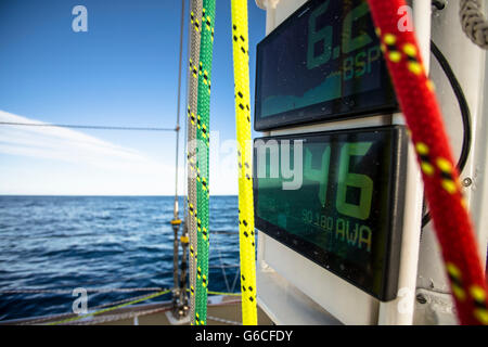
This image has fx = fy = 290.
Q: Which of the surface at column 425, row 152 and the black display bezel @ column 389, row 217 is at the greater distance from the camera? Answer in a sentence.
A: It's the black display bezel @ column 389, row 217.
Q: From the camera, how far is the surface at column 466, row 84? Tell me briefly.
A: 0.304 metres or so.
Q: Please tell me the depth of the surface at column 198, row 89 as seen from the camera. Answer in a sentence.
A: The surface at column 198, row 89 sits about 0.369 metres away.
Q: The surface at column 399, row 67 — depth? Tell me briefly.
A: 0.145 metres.
